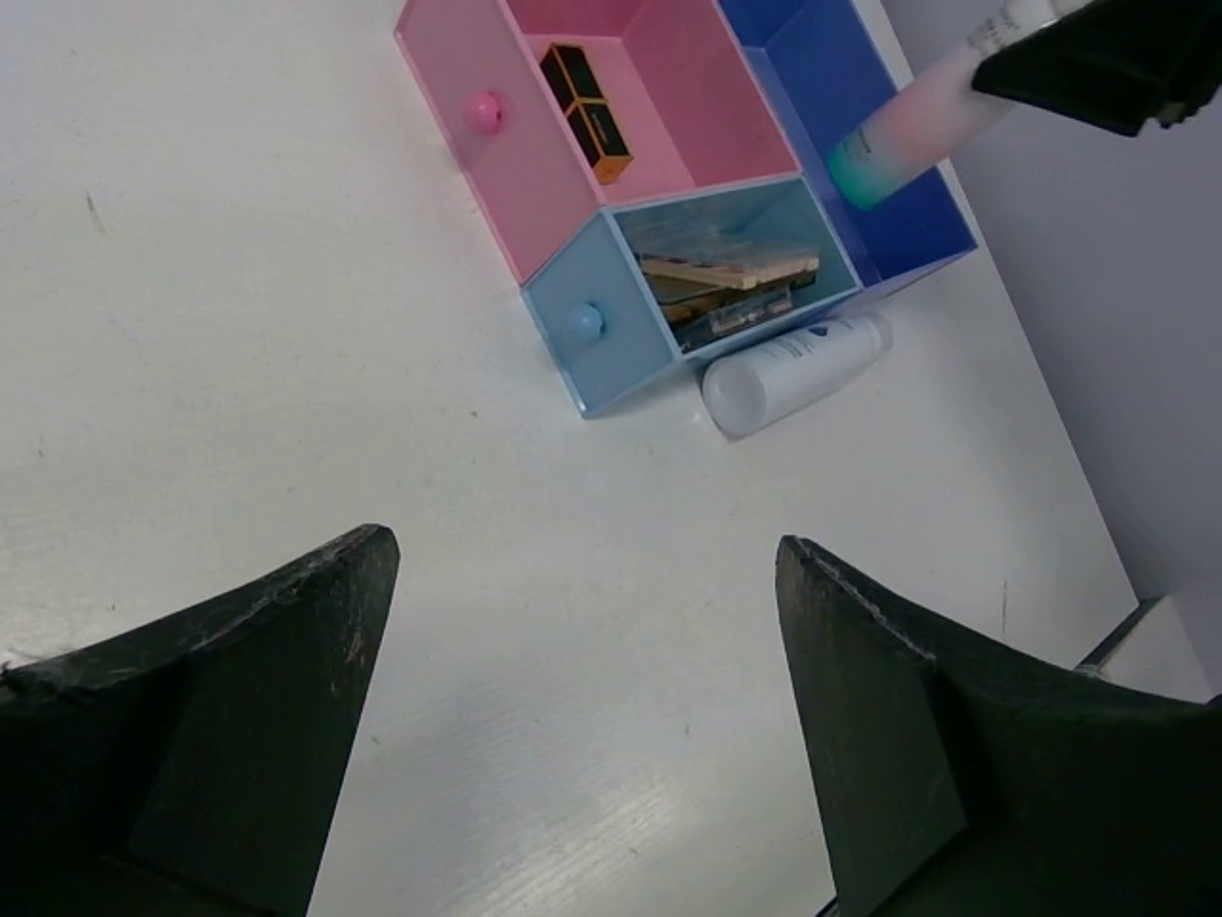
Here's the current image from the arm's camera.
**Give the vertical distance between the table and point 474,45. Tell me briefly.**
It's 49 mm up.

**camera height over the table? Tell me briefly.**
It's 292 mm up.

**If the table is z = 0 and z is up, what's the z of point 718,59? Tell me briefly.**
Its height is 59 mm.

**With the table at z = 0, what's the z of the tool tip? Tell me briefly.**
The tips are 168 mm up.

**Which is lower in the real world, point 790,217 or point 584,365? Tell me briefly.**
It's point 584,365.

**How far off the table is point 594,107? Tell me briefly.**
Its height is 28 mm.

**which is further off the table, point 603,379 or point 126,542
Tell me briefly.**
It's point 603,379.

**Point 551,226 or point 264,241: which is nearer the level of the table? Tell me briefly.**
It's point 264,241.

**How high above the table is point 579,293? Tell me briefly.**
Its height is 38 mm.

